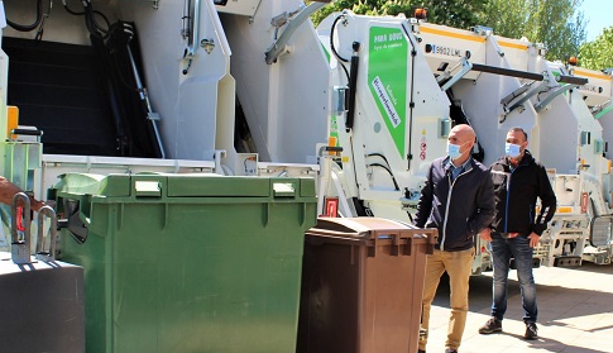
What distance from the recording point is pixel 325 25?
9.61m

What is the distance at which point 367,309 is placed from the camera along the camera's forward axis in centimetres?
445

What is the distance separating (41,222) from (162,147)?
305cm

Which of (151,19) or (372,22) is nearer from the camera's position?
(151,19)

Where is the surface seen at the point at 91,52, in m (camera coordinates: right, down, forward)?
(-1.74, -1.01, 6.99)

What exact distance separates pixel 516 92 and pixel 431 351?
17.3 feet

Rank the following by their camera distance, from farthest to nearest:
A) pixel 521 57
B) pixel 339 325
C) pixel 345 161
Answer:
pixel 521 57 > pixel 345 161 > pixel 339 325

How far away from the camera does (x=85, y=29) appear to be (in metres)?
7.01

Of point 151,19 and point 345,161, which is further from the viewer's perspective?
point 345,161

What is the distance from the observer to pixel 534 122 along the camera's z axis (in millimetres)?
10375

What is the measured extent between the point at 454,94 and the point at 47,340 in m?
8.73

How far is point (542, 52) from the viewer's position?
11.3m

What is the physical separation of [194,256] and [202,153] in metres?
2.08

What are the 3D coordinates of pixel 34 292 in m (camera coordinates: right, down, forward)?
(-0.83, 0.35, 2.66)

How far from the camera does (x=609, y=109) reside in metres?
13.1

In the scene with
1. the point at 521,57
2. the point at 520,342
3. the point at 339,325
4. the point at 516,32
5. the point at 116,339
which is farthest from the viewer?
the point at 516,32

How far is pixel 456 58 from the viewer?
10.2 metres

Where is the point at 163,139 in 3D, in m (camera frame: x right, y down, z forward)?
(-1.06, -0.27, 6.40)

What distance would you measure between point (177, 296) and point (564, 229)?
662cm

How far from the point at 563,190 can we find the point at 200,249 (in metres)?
6.66

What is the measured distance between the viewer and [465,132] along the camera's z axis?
18.6ft

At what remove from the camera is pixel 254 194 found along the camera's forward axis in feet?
13.4

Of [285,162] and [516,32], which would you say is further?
[516,32]
